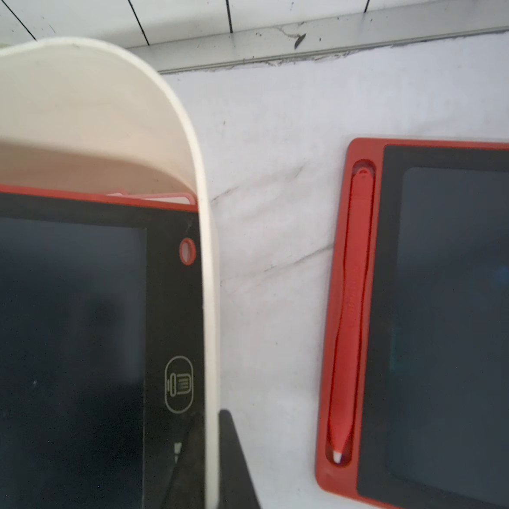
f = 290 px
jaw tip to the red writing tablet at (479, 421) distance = 10.0 centimetres
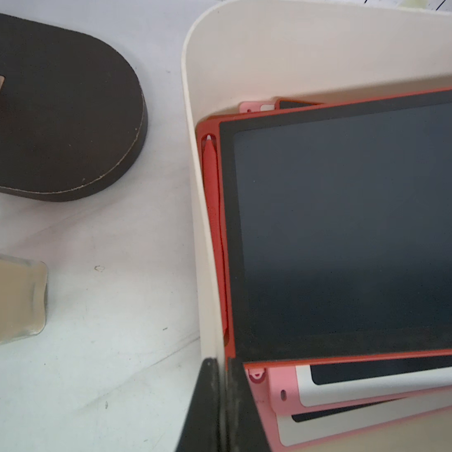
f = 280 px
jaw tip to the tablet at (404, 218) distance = 11.6 centimetres
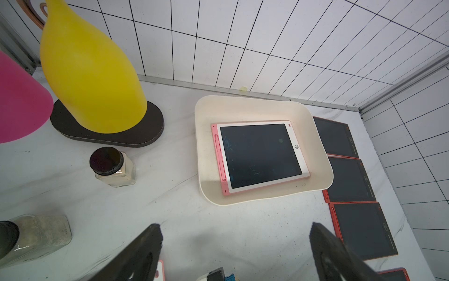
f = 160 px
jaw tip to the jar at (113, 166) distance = 25.1 centimetres
